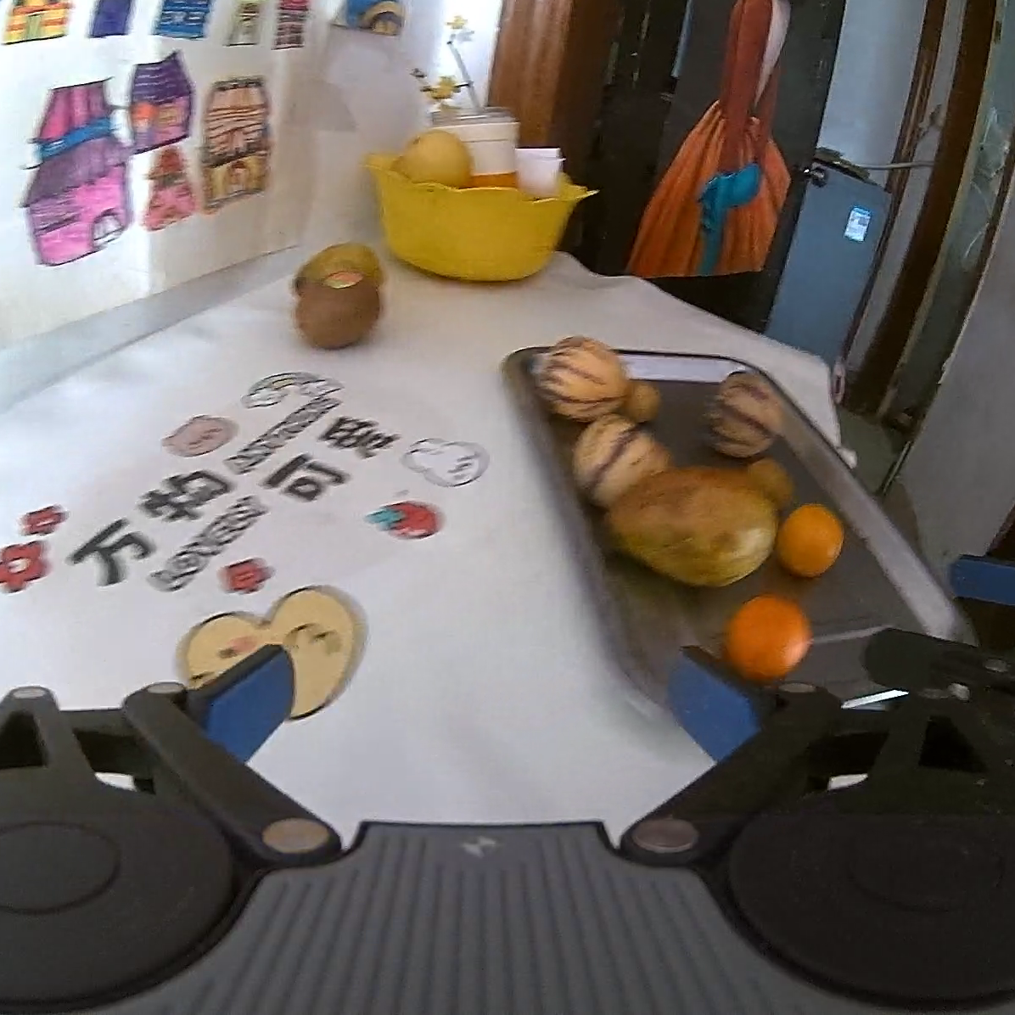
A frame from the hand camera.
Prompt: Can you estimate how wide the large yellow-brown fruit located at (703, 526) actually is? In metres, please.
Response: 0.049 metres

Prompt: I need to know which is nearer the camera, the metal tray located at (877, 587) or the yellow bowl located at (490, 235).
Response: the metal tray

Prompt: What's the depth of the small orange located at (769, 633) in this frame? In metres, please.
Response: 0.220 metres

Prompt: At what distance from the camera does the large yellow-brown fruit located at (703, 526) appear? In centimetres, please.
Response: 24.3 centimetres

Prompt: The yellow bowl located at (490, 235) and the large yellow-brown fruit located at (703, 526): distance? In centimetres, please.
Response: 36.1 centimetres

